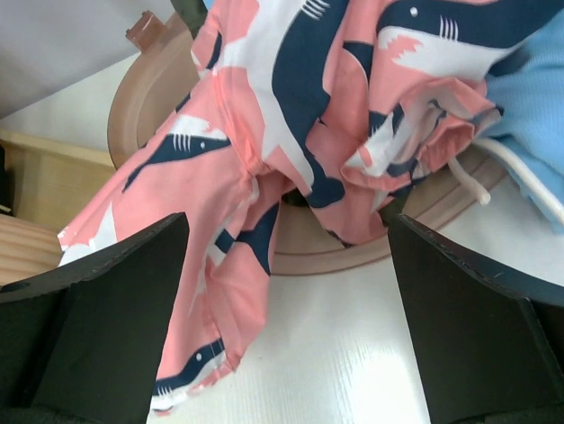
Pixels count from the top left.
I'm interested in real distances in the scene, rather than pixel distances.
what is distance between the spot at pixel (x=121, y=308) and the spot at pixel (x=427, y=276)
~9.1 cm.
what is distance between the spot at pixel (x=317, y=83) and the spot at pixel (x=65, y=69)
~49.6 cm.
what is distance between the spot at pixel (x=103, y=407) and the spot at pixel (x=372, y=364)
~24.9 cm.
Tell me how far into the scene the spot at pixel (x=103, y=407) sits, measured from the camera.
~8.8 cm.
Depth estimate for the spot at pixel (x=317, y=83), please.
~20.0 cm.
